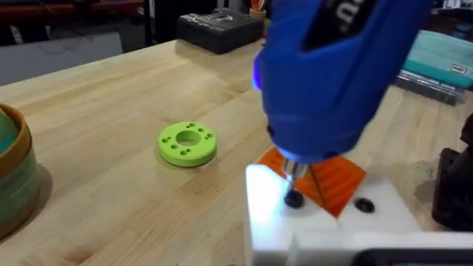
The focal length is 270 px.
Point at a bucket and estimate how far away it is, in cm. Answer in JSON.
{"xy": [13, 177], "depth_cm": 25.6}
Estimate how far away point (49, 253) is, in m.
0.27
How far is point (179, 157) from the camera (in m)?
0.38
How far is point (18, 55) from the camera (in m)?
1.24
